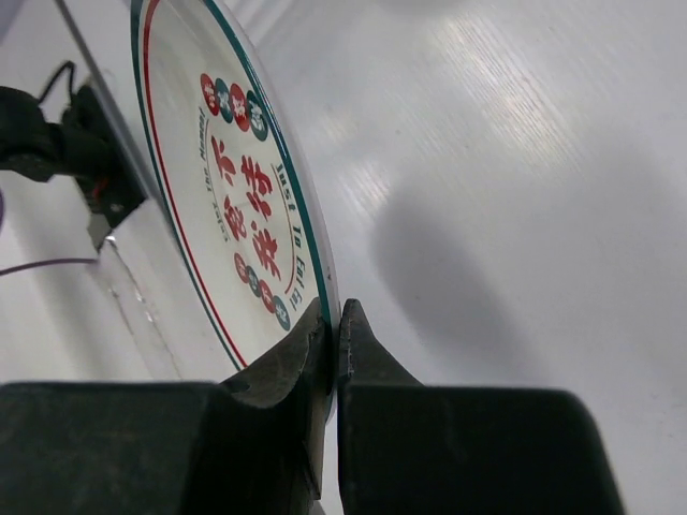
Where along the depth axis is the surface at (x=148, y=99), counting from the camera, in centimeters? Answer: 22 centimeters.
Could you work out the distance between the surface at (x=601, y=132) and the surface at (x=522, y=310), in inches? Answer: 6 inches.
